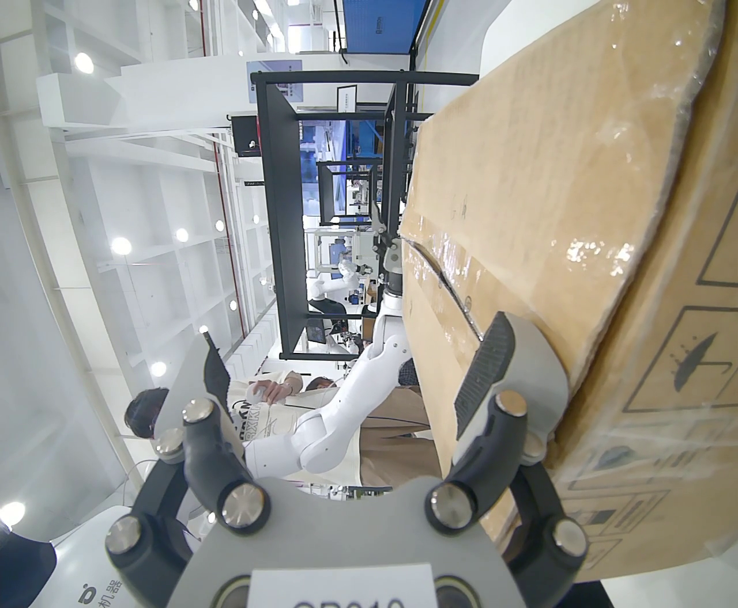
**Question:** What's the additional depth of pixel [340, 421] compared with pixel [607, 241]? A rough figure will do. Don't use digits.
**Answer:** Forty-eight centimetres

**Question:** For this image, determine the depth of pixel [353, 525]. A rough figure will do. Don't use digits.
**Answer:** Six centimetres

**Question:** Let me check the distance from pixel [232, 104] to pixel [353, 525]. A rough figure will do. Don't use digits.
**Answer:** Three hundred eighty centimetres

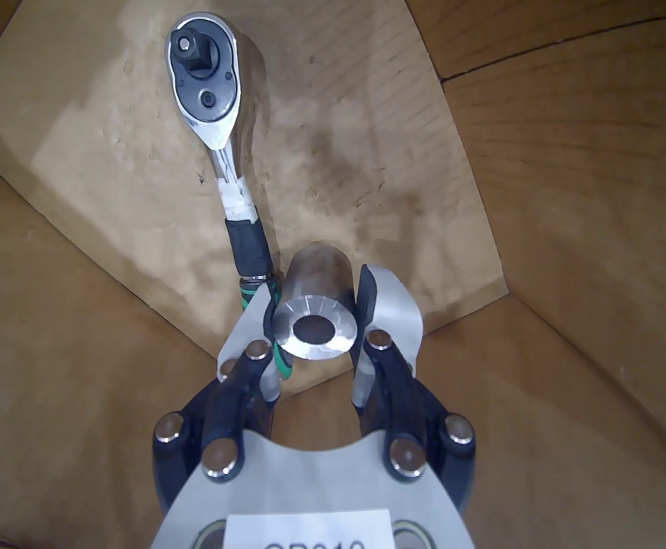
**Question:** For this image, determine the depth of pixel [571, 421]. A rough figure will do. Don't use digits.
**Answer:** Thirteen centimetres

**Question:** Let me check the distance from pixel [317, 272] to pixel [571, 421]. A rough figure will do. Don't use digits.
**Answer:** Seventeen centimetres

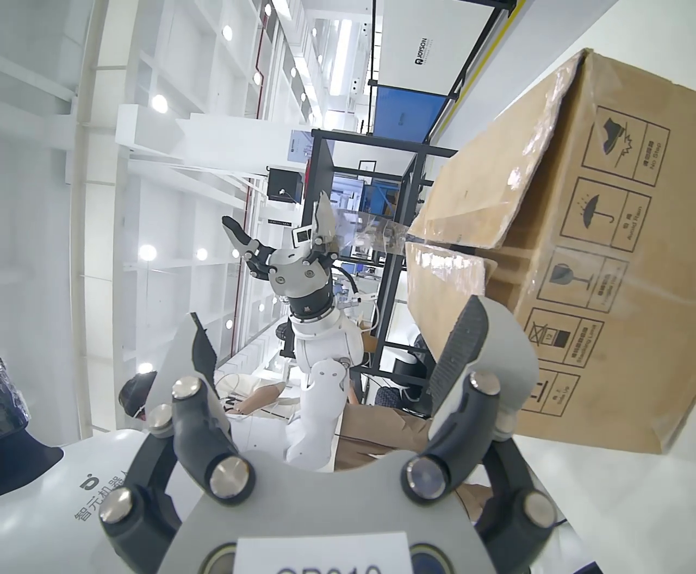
**Question:** For this image, determine the depth of pixel [96, 530]. A rough figure will do. Don't use digits.
**Answer:** Twenty-six centimetres

**Question:** Let me check the distance from pixel [555, 474] to pixel [175, 236]. A rough figure will do. Don't use digits.
**Answer:** Five hundred seventeen centimetres

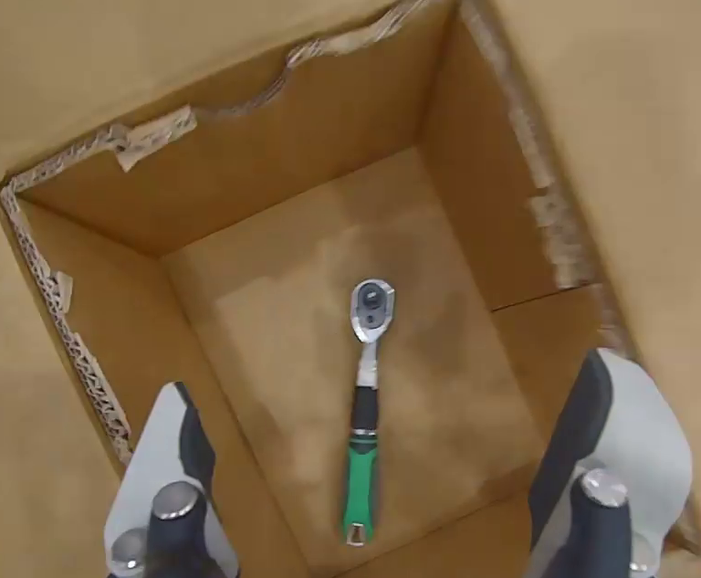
**Question:** For this image, determine the depth of pixel [55, 7]. A rough figure will do. Don't use digits.
**Answer:** Twenty centimetres

**Question:** Let me check the distance from pixel [69, 564] to pixel [109, 62]. A rough figure will do. Don't use digits.
**Answer:** Twenty-one centimetres

